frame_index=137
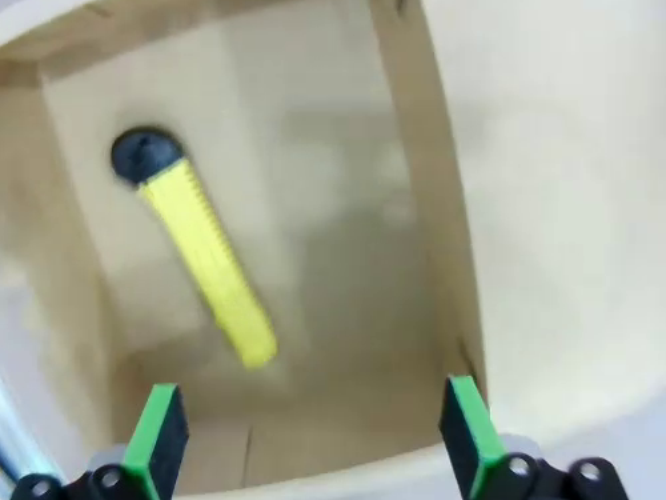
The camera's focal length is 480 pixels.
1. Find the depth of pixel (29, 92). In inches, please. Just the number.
8.0
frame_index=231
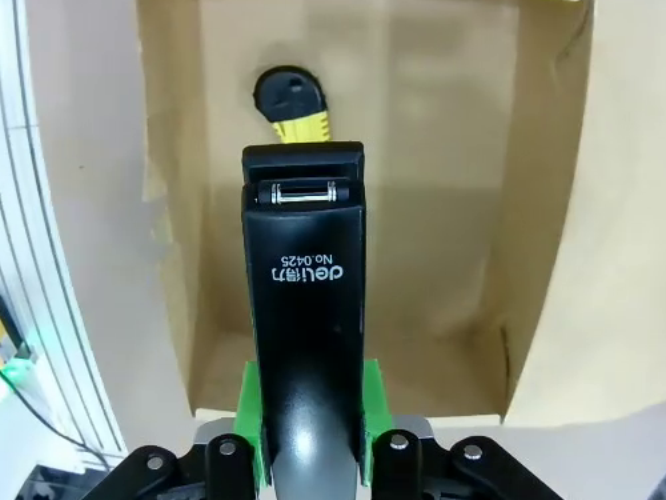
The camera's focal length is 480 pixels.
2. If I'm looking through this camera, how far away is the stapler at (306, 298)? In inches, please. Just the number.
4.4
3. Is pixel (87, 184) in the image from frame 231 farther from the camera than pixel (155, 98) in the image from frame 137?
Yes
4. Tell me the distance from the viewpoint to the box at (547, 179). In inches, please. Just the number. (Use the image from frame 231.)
8.6
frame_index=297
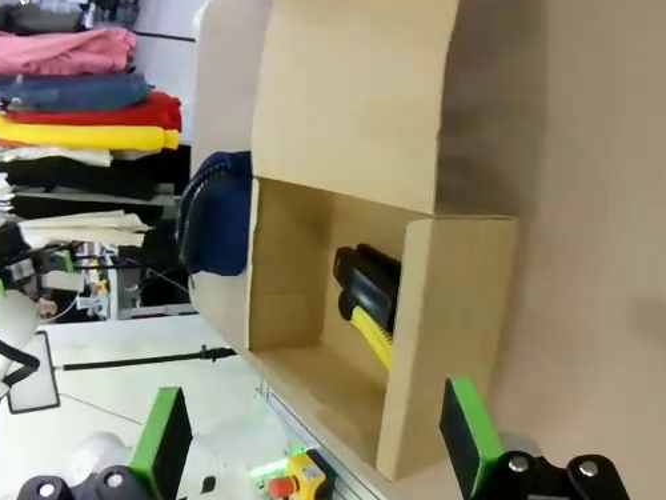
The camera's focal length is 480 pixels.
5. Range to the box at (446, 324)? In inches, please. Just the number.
11.3
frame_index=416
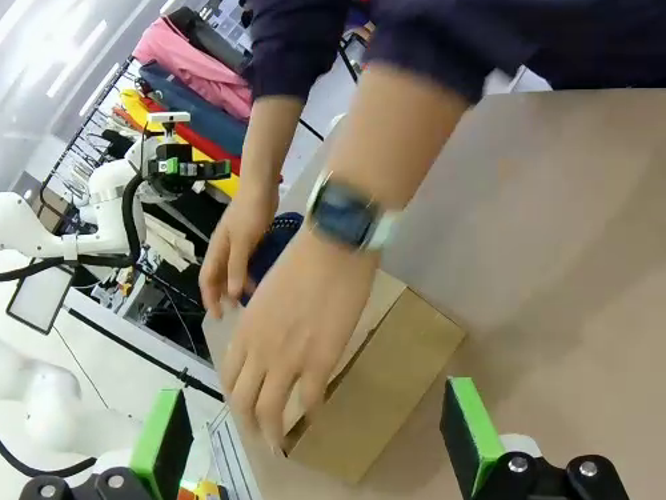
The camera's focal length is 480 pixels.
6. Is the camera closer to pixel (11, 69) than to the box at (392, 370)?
No
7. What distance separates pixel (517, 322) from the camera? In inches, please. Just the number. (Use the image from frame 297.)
12.3
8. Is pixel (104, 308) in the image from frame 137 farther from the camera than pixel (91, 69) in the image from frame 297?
No
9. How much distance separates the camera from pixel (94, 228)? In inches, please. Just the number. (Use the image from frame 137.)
9.6
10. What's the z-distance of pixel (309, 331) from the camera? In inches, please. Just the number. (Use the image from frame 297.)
20.4
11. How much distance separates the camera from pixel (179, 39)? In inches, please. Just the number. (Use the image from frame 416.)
74.6
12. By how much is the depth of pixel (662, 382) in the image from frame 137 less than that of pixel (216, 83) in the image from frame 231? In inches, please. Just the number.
2.1
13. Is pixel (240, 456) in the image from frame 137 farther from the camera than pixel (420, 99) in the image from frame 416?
No
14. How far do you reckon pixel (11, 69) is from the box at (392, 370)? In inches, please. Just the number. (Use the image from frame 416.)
159.6
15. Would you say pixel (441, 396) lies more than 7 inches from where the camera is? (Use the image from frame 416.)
Yes
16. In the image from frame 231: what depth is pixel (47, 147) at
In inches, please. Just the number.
10.8
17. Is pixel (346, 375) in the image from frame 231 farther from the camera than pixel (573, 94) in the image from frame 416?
No
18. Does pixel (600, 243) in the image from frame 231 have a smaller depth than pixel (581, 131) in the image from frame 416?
Yes
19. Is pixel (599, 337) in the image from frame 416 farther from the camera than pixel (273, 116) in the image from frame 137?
Yes
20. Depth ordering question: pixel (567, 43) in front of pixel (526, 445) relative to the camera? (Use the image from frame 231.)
Yes
